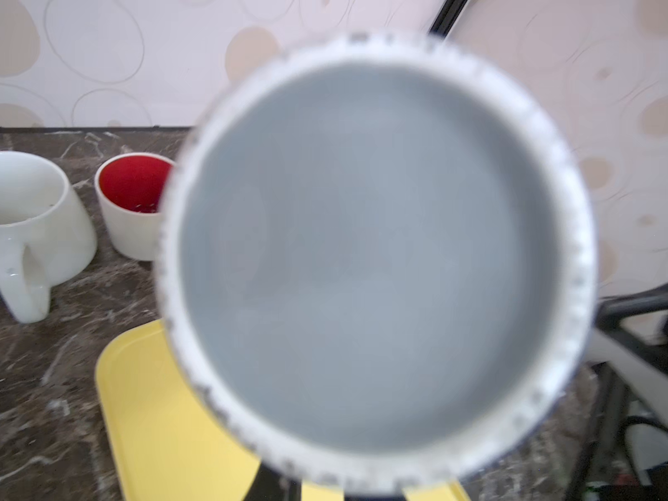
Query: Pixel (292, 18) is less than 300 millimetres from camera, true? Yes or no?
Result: No
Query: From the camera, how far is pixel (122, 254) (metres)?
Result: 0.308 metres
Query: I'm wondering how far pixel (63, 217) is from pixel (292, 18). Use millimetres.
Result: 456 millimetres
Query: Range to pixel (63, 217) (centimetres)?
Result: 23.3 centimetres
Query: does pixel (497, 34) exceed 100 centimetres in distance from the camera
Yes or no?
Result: No
